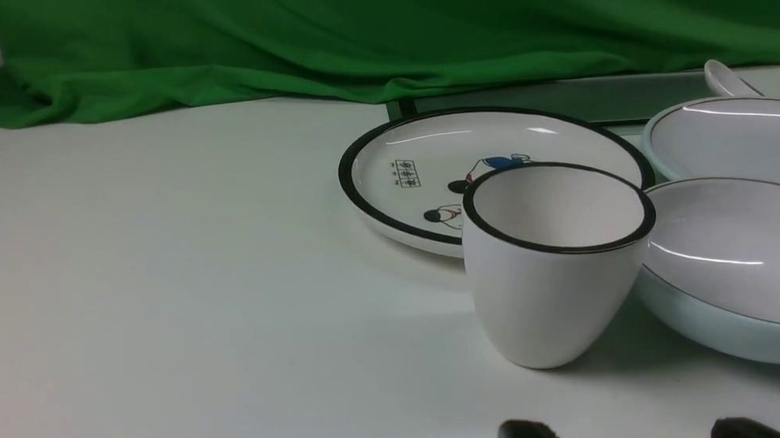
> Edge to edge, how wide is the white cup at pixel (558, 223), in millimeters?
About 67 mm, judging by the image.
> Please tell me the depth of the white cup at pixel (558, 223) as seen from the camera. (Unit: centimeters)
Estimated at 32.8 cm.
